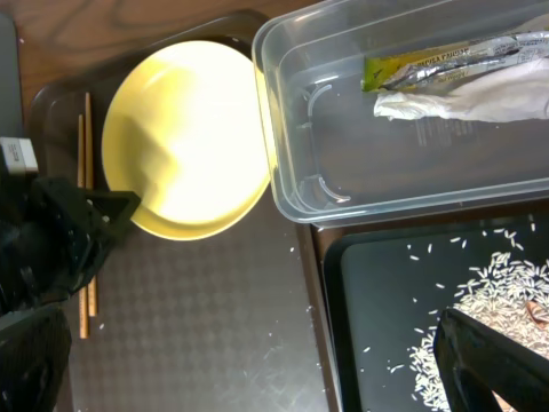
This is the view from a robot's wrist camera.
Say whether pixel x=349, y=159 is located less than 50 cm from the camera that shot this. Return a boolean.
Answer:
True
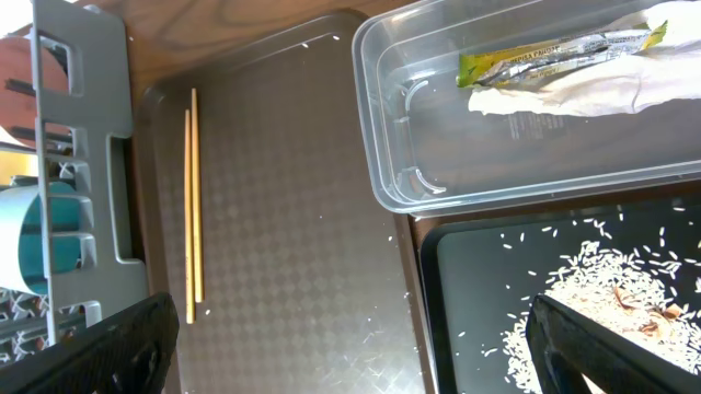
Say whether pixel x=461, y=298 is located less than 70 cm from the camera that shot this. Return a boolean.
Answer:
True
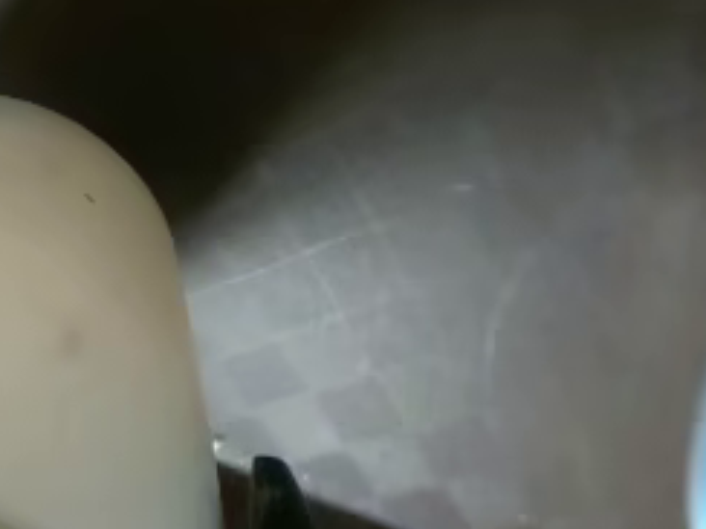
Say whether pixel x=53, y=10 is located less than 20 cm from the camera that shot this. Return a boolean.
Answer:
True
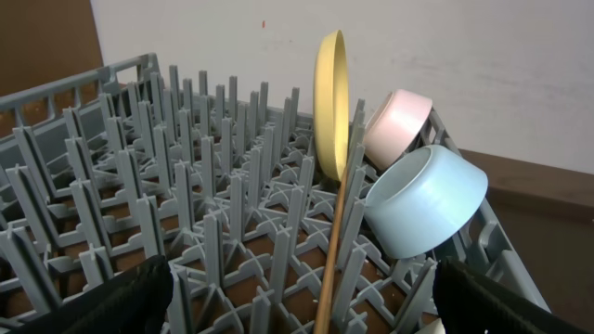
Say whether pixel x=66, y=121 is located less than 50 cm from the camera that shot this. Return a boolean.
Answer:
True
